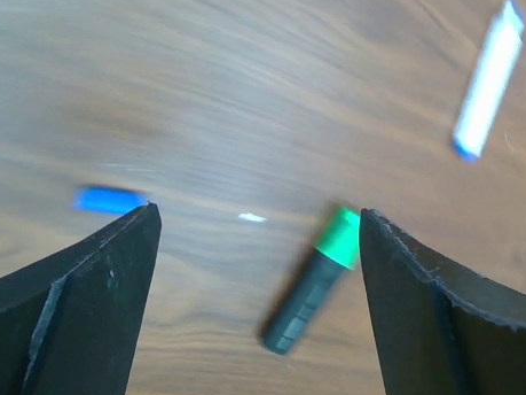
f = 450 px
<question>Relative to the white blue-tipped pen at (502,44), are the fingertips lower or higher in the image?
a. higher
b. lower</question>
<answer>b</answer>
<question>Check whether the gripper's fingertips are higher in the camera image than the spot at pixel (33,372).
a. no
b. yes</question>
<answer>b</answer>
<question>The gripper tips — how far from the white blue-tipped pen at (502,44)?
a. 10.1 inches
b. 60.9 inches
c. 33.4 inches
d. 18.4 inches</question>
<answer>a</answer>
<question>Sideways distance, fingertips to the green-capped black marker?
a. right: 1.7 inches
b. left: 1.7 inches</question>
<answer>a</answer>
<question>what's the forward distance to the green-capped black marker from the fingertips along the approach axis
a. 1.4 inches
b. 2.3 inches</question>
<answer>b</answer>
